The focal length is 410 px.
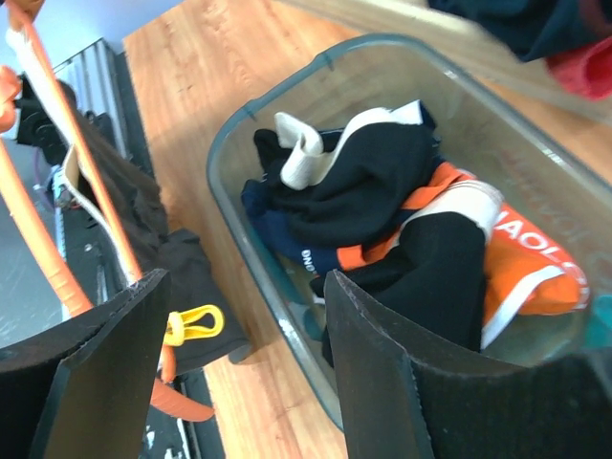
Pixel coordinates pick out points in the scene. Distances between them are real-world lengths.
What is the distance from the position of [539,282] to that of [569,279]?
0.030 meters

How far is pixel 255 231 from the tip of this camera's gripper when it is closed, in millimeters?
248

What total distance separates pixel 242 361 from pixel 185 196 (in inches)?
8.86

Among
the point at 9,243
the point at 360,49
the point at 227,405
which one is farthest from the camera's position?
the point at 9,243

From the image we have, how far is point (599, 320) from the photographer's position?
33.2 centimetres

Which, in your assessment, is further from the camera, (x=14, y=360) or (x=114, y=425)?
(x=114, y=425)

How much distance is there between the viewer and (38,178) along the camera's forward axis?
0.606 m

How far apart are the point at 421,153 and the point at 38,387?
285 millimetres

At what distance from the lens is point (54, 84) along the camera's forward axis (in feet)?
0.910

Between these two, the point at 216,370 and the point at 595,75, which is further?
the point at 216,370

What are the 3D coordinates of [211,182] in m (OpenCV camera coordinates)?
(-0.094, -0.047, 0.402)

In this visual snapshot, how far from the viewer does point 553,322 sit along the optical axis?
13.77 inches

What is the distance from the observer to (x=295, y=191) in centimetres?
38.7

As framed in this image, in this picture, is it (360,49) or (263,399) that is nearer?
(263,399)

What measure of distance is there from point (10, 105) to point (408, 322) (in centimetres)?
21.5

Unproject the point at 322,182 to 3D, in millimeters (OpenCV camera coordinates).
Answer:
(14, -42, 365)

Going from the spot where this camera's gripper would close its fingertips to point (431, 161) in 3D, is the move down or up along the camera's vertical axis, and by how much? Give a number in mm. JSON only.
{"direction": "up", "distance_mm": 70}

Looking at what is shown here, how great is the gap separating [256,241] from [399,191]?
14.3cm

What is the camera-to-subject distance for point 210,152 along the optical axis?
41.9 cm

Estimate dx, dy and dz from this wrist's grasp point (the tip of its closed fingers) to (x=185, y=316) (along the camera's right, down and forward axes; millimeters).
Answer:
(-44, 29, 70)

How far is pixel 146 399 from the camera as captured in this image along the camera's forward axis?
0.114m

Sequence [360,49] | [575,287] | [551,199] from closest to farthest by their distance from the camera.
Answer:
[575,287], [551,199], [360,49]

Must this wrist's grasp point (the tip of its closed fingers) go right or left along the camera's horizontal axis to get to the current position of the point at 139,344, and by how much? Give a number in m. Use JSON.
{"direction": "left", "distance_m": 0.023}

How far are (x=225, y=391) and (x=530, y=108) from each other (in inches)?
16.35

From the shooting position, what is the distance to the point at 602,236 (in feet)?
1.073

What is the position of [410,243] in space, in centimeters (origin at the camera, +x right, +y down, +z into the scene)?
(7.6, 1.0, 31.0)

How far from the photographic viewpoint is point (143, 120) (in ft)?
1.967
